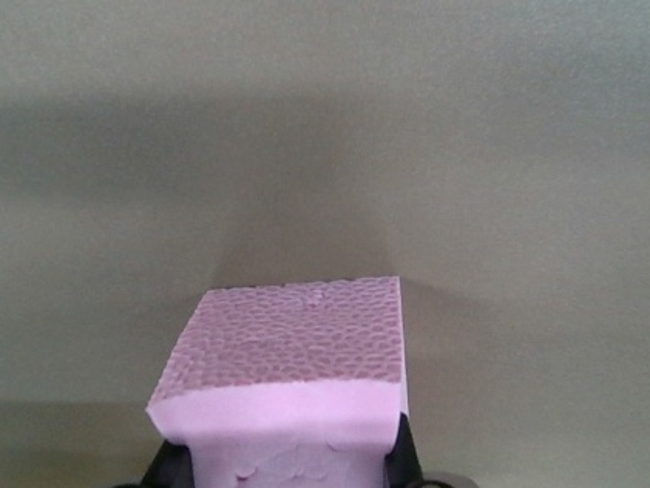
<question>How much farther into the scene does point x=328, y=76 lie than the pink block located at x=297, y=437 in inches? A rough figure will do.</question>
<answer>1in</answer>
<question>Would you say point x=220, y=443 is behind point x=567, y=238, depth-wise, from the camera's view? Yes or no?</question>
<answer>No</answer>
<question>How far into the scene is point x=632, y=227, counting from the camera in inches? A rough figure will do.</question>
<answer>7in</answer>
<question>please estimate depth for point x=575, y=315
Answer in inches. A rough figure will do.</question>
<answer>7in</answer>
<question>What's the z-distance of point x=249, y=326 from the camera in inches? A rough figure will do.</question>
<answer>6in</answer>
